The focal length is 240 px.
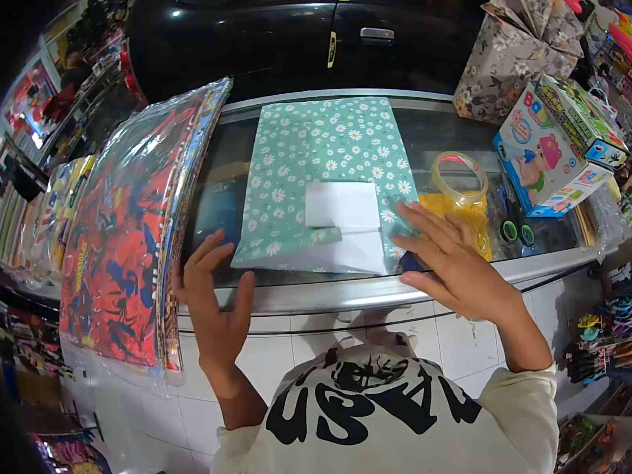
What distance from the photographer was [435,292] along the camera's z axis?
0.694 ft

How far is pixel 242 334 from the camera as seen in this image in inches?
9.04

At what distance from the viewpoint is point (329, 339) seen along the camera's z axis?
120.1 centimetres

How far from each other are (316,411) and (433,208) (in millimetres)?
435

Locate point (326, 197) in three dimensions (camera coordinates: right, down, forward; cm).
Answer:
(1.2, -4.8, 28.8)

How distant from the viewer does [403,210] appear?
0.248 m

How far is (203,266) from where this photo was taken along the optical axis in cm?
20.3

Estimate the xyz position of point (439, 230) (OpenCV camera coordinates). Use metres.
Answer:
(0.123, -0.007, 0.222)

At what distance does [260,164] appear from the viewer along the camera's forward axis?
1.090 ft

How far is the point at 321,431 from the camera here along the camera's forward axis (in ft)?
0.578

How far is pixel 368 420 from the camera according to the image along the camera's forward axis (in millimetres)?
181

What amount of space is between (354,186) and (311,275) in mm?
155

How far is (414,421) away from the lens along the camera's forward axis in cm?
16.6

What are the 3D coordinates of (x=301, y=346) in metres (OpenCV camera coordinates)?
(-0.090, 0.580, 1.196)
